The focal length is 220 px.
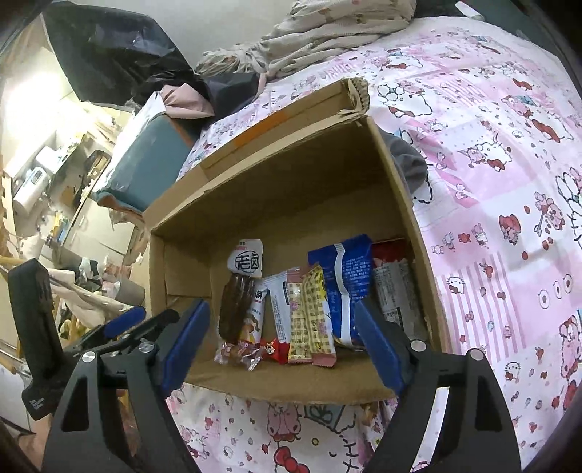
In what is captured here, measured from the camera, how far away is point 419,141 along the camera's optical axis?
0.241 metres

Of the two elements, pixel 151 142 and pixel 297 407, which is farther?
pixel 151 142

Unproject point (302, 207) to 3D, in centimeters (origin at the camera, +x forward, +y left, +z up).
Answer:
(25.8, -2.4, 4.0)

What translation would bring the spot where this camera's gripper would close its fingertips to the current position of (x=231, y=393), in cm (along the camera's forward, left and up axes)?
(2.3, 4.3, -8.9)

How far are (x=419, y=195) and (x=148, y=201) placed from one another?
63.1cm

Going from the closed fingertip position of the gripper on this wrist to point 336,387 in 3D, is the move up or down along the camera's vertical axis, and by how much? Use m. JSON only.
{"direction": "down", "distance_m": 0.068}

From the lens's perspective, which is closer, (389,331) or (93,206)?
(389,331)

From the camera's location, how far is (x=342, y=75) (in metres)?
0.445

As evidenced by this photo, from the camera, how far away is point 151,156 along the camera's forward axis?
0.596 m

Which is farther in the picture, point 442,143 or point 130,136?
point 130,136

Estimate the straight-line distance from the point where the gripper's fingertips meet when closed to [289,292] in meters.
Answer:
0.102

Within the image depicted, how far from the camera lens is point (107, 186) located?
1.448 feet

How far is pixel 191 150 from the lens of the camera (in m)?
0.803

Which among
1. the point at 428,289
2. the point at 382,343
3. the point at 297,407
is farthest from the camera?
the point at 297,407

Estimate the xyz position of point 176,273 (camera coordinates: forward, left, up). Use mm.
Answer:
(278, 142, -43)

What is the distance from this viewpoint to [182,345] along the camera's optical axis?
0.077 metres

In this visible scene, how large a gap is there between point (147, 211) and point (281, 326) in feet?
0.755

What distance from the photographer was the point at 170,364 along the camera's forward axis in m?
0.066

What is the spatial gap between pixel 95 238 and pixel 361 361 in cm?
276.9

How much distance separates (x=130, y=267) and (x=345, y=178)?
249.9 cm

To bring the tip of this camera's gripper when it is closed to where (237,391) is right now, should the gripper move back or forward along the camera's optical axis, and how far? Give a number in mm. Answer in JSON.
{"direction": "forward", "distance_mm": 26}

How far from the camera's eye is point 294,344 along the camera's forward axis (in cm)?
21.0

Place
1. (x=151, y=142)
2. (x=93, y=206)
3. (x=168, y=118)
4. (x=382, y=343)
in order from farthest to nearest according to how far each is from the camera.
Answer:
(x=93, y=206), (x=168, y=118), (x=151, y=142), (x=382, y=343)

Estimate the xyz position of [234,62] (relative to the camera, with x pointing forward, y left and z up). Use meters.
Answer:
(0.791, 0.226, 0.853)

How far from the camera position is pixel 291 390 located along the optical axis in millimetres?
145

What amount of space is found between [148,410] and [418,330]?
20.7 cm

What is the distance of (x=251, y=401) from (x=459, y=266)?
0.928ft
